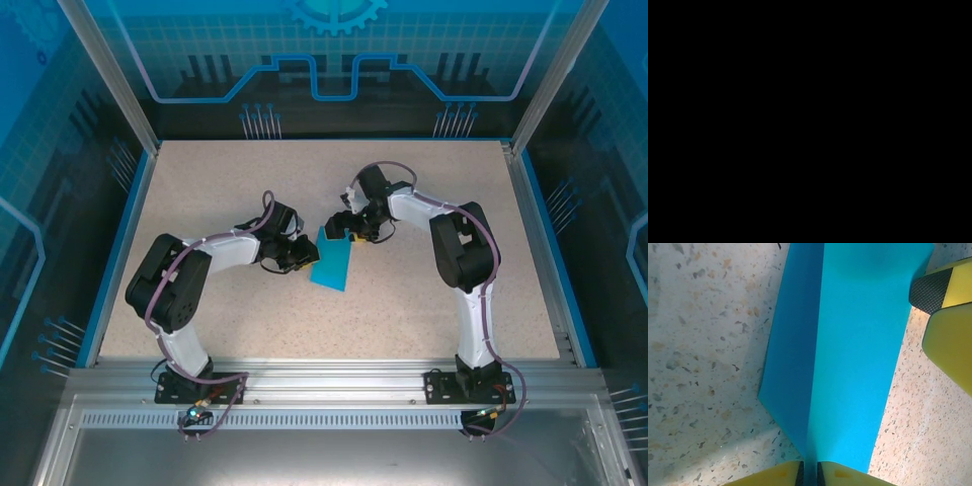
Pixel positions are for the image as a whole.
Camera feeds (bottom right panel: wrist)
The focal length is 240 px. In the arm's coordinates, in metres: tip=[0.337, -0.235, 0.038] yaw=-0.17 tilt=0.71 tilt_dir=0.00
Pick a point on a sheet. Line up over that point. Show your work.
Sheet: pixel (851, 346)
Where the gripper would land: (801, 464)
Gap right in the picture ≈ 0.046 m
Gap up in the picture ≈ 0.038 m
Picture right, in the arm's axes = (cos(yaw), sin(yaw)) = (cos(-0.17), sin(-0.17)) = (0.986, -0.169)
Picture up, in the arm's axes = (-sin(yaw), cos(yaw)) = (0.169, 0.986)
Move = gap right × picture right + gap up × picture up = 0.046 × (0.986, -0.169) + 0.038 × (0.169, 0.986) = (0.052, 0.030) m
Goal = tip + move = (0.337, -0.235) + (0.052, 0.030) = (0.389, -0.205) m
Distance to move = √(0.052² + 0.030²) = 0.060 m
Lined up already (within 0.02 m)? 0.060 ≥ 0.02, so no
